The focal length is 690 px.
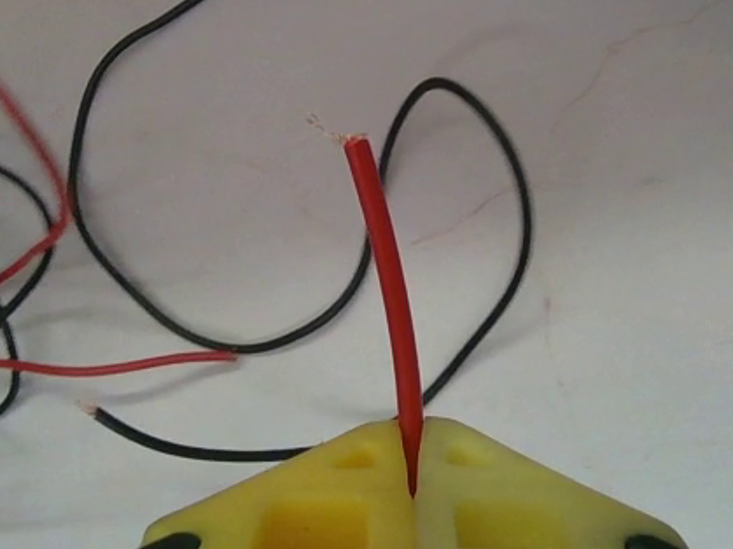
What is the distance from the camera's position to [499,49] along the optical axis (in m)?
0.200

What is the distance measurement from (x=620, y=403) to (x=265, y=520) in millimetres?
146

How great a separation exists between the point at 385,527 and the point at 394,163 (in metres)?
0.156

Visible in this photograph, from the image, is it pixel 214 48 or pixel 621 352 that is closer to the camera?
pixel 621 352

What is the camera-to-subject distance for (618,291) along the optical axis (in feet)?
0.628

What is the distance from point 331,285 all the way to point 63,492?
12.9 cm

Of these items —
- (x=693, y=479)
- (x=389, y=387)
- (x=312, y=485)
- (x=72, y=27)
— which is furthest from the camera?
(x=72, y=27)

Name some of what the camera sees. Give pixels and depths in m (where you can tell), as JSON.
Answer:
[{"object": "bench", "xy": [688, 235], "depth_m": 0.184}, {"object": "black cable", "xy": [525, 210]}]

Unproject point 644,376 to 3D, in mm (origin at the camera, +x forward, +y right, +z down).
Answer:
(190, 78, 28)

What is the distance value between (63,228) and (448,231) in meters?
0.145

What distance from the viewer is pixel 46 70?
0.259m

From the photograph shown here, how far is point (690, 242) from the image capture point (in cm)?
18.4

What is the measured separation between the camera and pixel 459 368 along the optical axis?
8.20 inches

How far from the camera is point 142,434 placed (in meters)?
0.248

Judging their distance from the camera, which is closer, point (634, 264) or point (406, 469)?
point (406, 469)

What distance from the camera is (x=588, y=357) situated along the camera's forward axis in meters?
0.195

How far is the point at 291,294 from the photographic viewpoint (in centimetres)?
22.7

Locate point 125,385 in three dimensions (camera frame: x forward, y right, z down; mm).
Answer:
(250, -85, 39)
